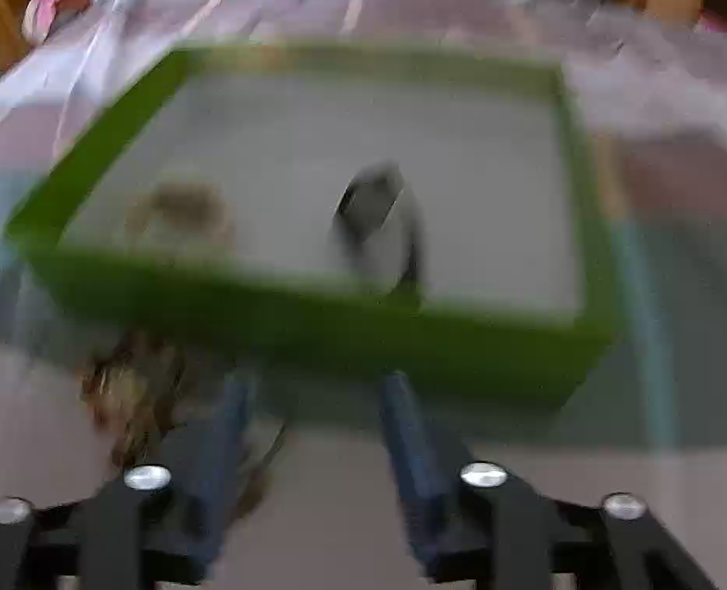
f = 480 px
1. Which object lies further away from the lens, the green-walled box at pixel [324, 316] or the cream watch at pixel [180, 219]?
The cream watch
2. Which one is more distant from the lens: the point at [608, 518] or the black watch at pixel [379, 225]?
The black watch at pixel [379, 225]
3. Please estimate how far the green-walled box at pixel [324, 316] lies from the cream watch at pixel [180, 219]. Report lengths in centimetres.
12.9 cm
